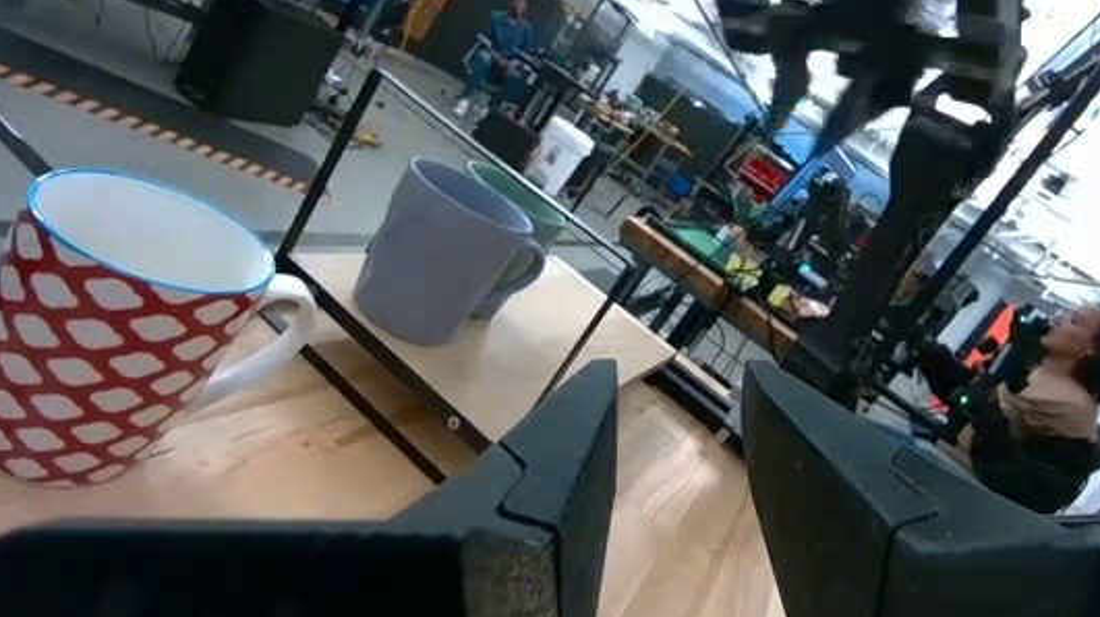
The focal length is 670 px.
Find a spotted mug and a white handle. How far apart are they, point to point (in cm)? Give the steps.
Spotted mug: at (133, 280), depth ≈ 22.4 cm
White handle: at (288, 290), depth ≈ 29.7 cm
Difference across the image ≈ 1.6 cm
Depth difference = 29.7 - 22.4 = 7.3 cm
Total distance = sqrt(difference across the image^2 + depth difference^2) = sqrt(1.6^2 + 7.3^2) = 7.5 cm
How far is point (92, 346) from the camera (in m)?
0.232
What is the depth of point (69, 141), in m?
2.137
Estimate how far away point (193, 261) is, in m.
0.267
